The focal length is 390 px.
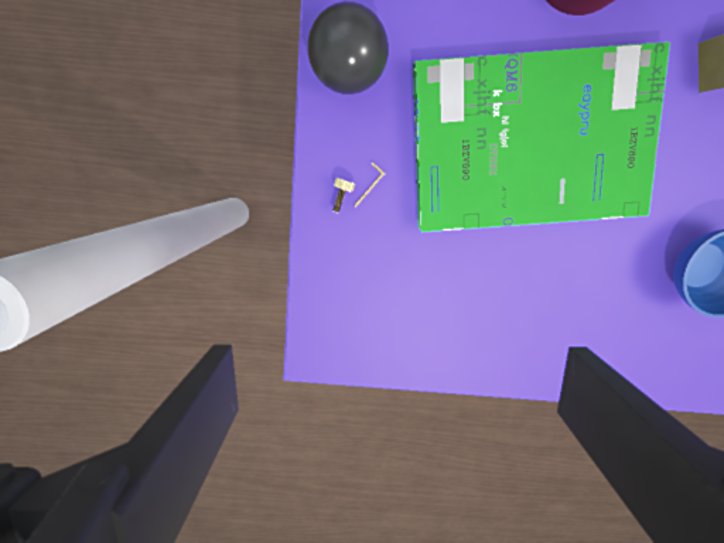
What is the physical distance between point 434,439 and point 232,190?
1104 mm

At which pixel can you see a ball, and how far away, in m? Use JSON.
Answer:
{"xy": [348, 47], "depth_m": 0.292}

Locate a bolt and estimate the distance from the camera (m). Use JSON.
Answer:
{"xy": [341, 193], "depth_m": 0.373}

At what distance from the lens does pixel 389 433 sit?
1.42 m

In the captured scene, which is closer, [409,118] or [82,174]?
[409,118]

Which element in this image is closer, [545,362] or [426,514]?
[545,362]

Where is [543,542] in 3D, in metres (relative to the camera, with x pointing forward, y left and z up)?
(1.558, -0.722, -1.076)

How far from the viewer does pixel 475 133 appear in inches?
13.97

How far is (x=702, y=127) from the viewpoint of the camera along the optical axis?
1.224ft

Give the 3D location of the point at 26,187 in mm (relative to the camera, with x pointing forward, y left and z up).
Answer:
(1175, 1007, 252)

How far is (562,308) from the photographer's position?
16.54 inches

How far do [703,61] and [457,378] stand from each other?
37.8cm

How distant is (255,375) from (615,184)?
1.23 metres

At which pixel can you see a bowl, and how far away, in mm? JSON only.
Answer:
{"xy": [702, 275], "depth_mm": 408}

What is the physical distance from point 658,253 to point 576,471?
1.40 m

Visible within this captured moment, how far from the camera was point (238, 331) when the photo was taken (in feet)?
4.29

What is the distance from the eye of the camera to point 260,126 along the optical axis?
113.8 cm

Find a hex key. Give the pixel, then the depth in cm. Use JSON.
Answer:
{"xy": [372, 185], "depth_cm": 38.1}

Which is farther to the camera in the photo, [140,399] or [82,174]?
[140,399]

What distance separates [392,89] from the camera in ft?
1.19

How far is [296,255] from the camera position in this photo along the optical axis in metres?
0.40

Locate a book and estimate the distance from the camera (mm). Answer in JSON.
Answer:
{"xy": [538, 136], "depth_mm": 356}
